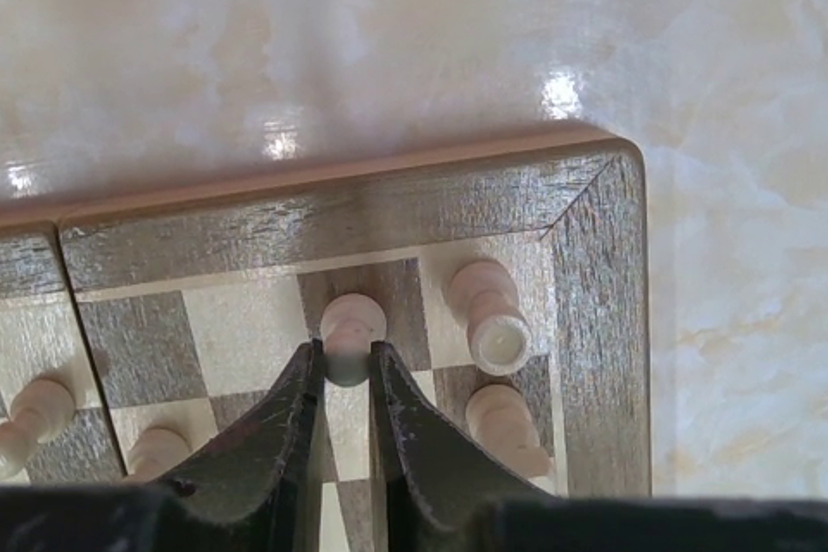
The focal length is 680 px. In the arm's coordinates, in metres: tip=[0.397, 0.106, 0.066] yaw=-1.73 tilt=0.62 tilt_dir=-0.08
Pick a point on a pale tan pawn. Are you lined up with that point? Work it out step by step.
Pale tan pawn: at (43, 407)
Spot straight below the gripper: (351, 353)
Offset right in the picture: about -0.080 m
Offset up in the picture: about -0.022 m
Picture right, in the arm's axes = (cos(yaw), sin(yaw)) = (cos(-1.73), sin(-1.73)) = (-0.159, -0.987)
Picture up, in the arm's axes = (-sin(yaw), cos(yaw)) = (0.987, -0.159)
Move = offset right * picture right + offset up * picture up = -0.080 * (-0.159, -0.987) + (-0.022) * (0.987, -0.159) = (-0.009, 0.082) m
New position = tip + move = (0.397, 0.106) + (-0.009, 0.082) = (0.388, 0.188) m
Distance to move = sqrt((-0.009)^2 + 0.082^2) = 0.082 m
Lined up (within 0.02 m)? 0.082 >= 0.02, so no
